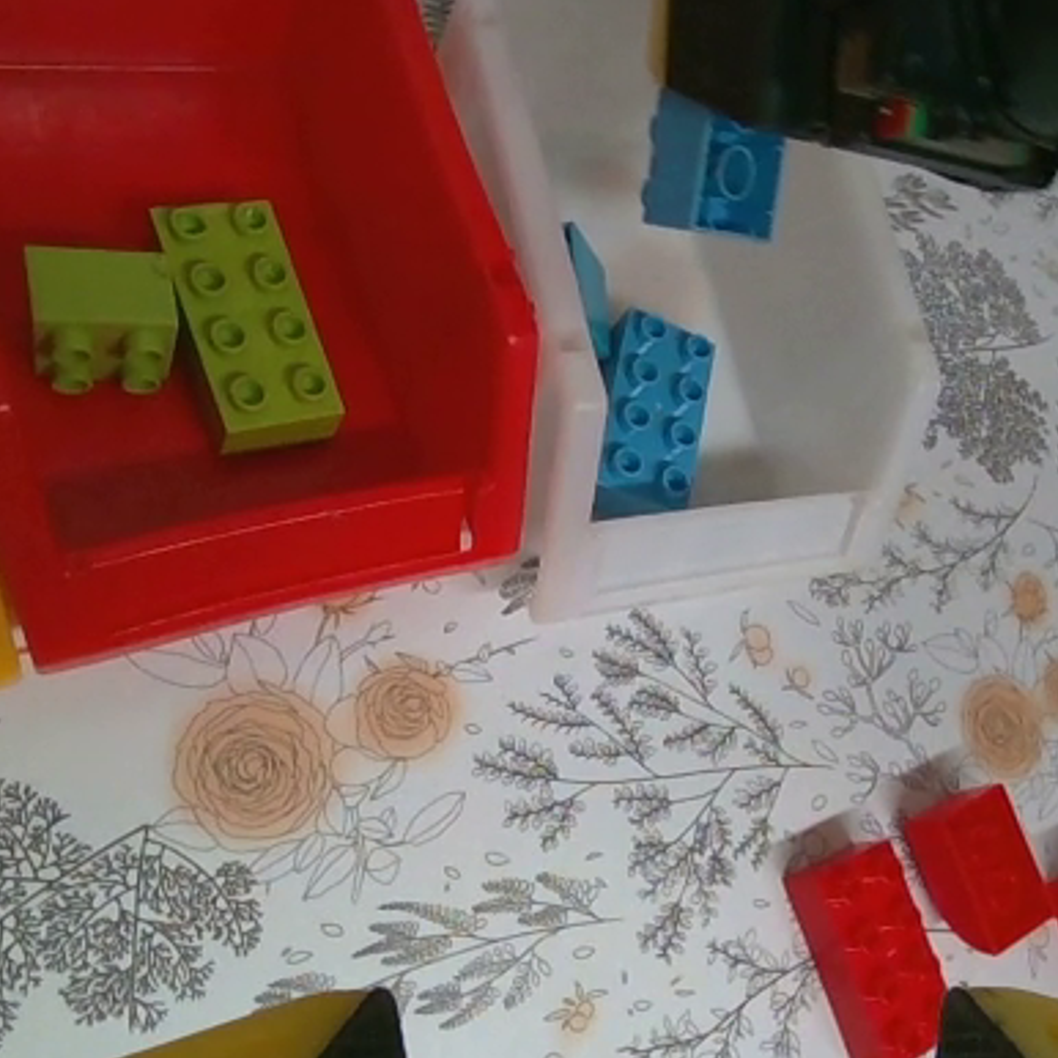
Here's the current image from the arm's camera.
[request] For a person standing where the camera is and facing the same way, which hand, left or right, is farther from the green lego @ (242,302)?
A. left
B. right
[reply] B. right
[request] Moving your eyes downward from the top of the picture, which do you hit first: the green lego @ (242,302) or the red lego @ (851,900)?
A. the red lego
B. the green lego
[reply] B. the green lego
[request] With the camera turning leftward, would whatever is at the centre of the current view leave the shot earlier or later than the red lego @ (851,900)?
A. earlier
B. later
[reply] B. later
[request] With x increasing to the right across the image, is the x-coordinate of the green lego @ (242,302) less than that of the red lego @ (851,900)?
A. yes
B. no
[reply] A. yes
